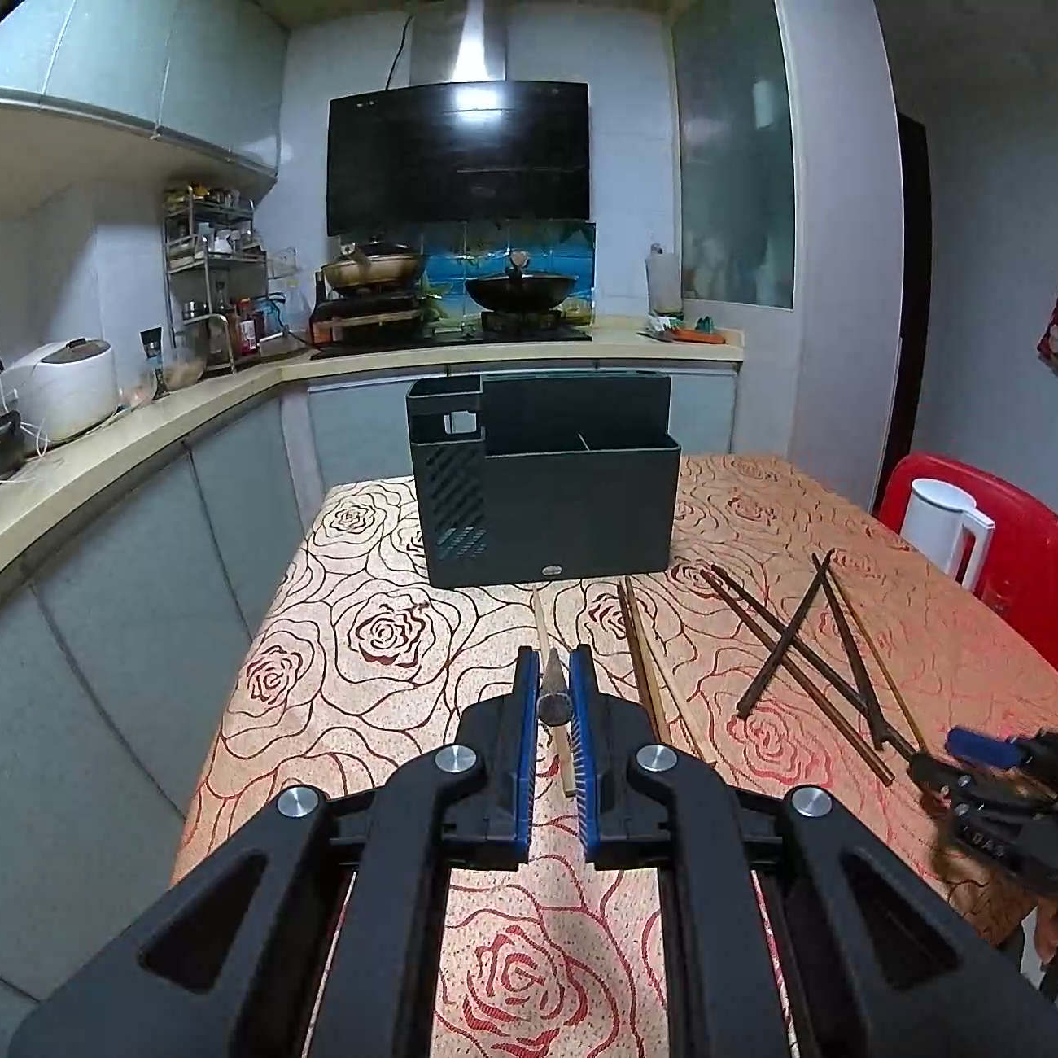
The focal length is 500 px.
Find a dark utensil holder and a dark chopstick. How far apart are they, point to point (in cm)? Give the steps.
Dark utensil holder: at (548, 481), depth ≈ 37.8 cm
Dark chopstick: at (553, 706), depth ≈ 11.9 cm
Gap across the image ≈ 8.6 cm
Depth gap = 37.8 − 11.9 = 25.9 cm
Distance = √(gap across the image² + depth gap²) = √(8.6² + 25.9²) = 27.3 cm
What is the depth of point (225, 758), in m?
0.241
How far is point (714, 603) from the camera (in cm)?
38.8
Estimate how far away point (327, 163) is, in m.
1.149
